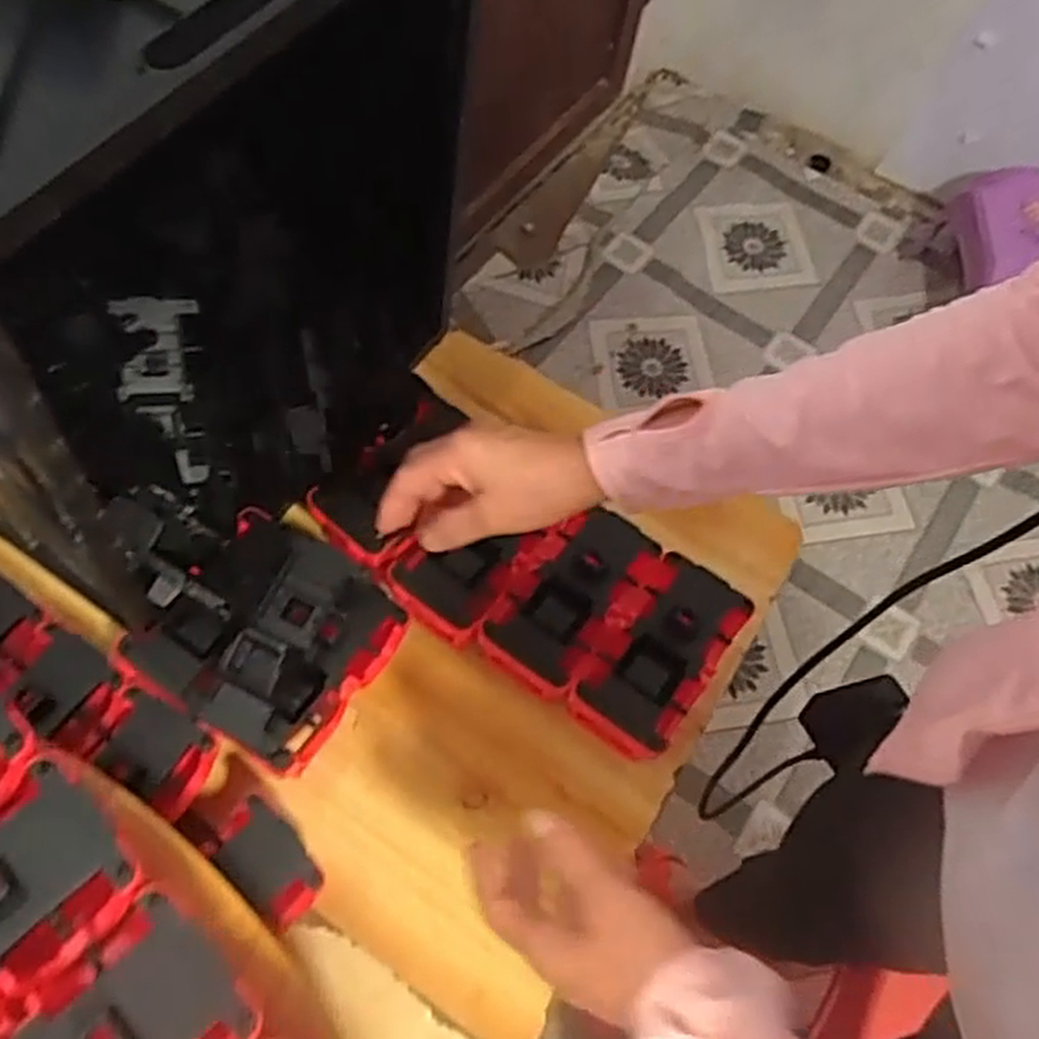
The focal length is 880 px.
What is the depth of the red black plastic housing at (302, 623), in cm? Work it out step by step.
Edges: (348, 554), (213, 724)
Real size ~ 15.6 cm
Apparent size = sqrt((348 - 213)**2 + (724 - 554)**2) = 217 px
Distance = focal length * real size / apparent size = 880 * 15.6 / 217 = 63.3 cm
